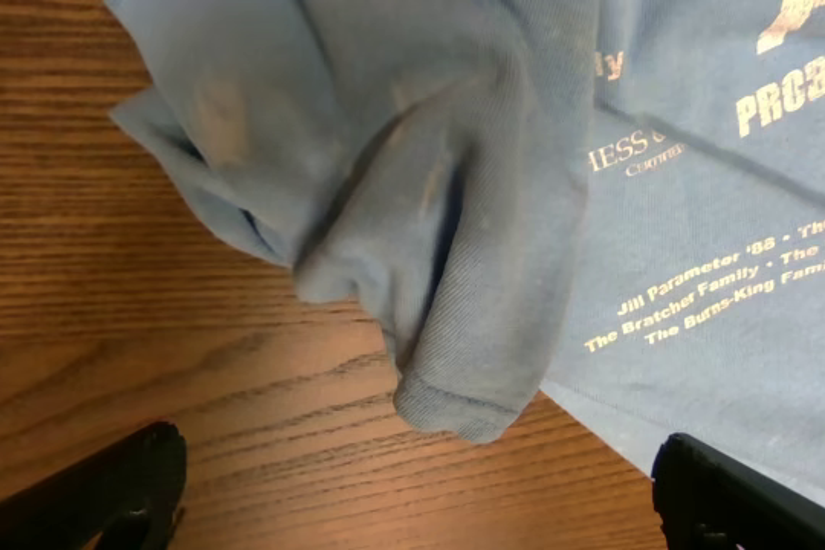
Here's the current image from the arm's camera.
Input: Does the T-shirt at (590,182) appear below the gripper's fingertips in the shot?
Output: No.
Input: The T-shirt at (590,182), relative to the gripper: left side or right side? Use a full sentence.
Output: In this image, the T-shirt at (590,182) sits on the gripper's right.
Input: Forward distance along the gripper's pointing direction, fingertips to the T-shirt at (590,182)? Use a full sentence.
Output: Along the tool axis, the T-shirt at (590,182) sits beyond the tool tip by 7.5cm.
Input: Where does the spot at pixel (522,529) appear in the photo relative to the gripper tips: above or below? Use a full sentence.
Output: In the photo, the spot at pixel (522,529) is below the gripper tips.
